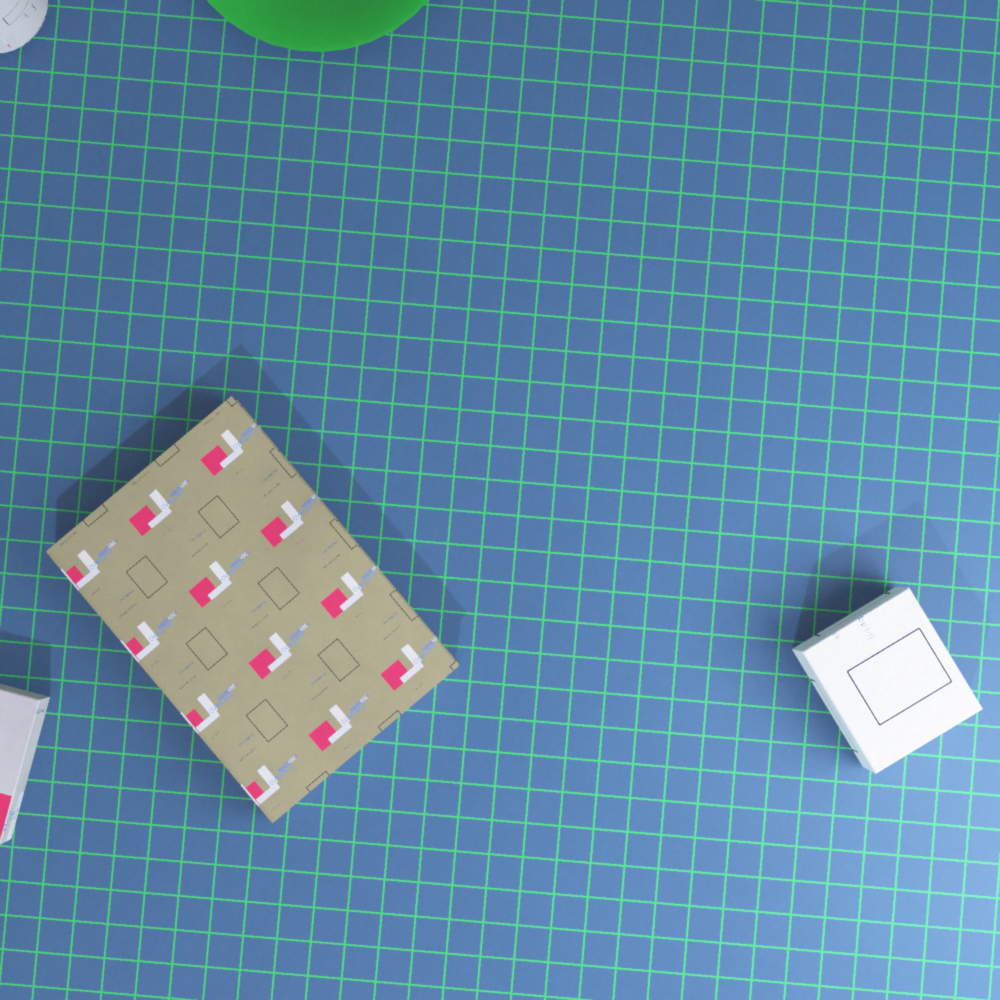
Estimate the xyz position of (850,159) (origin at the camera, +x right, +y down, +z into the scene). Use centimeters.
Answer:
(20.8, -20.2, 122.3)

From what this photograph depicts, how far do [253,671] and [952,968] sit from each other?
444 millimetres

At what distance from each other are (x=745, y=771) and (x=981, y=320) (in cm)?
30.1

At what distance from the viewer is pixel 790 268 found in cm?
122.0

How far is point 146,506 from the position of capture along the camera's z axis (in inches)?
46.82

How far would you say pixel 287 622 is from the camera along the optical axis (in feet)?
3.89

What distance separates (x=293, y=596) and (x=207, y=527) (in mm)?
64

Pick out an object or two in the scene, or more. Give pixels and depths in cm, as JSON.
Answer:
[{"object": "box", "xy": [887, 679], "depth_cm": 116.9}]

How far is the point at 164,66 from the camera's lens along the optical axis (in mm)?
1225

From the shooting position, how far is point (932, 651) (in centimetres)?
117.0

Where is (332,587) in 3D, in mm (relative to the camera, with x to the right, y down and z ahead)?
(-97, 51, 1188)

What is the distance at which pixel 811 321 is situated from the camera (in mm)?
1219

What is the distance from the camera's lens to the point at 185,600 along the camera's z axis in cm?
118.7

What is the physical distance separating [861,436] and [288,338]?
1.129 ft

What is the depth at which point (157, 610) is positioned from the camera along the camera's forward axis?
1.19 meters
